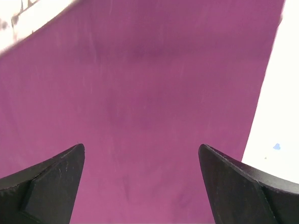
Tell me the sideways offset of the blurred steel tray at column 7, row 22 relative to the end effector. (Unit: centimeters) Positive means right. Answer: -13.5
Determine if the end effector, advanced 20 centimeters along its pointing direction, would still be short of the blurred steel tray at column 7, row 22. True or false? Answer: False
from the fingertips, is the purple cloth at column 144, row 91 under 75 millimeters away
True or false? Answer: False
